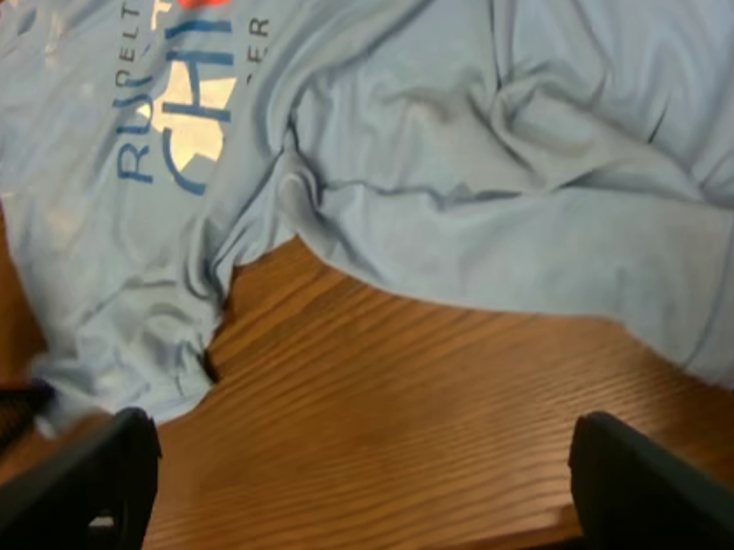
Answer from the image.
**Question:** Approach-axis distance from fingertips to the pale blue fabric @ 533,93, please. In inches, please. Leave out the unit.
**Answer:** 8.8

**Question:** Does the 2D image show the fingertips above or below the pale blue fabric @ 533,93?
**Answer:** below

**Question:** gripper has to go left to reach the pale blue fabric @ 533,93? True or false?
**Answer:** false

